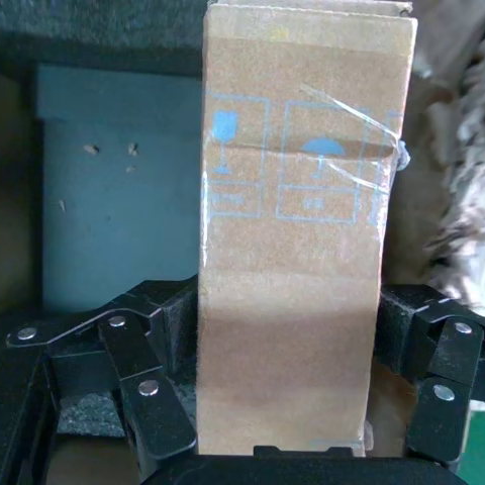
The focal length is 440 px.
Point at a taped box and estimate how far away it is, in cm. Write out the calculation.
Position in the image: (307, 60)
Opposite edges: (201, 225), (383, 229)
Span in the image = √((383 - 201)² + (229 - 225)²) = 182 px
Actual span ≈ 5.1 cm
Distance from the camera = focal length · actual span / span in the image = 440 · 5.1 / 182 = 12.3 cm
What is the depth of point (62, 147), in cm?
36.1
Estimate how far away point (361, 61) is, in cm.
11.4
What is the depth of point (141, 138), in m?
0.356
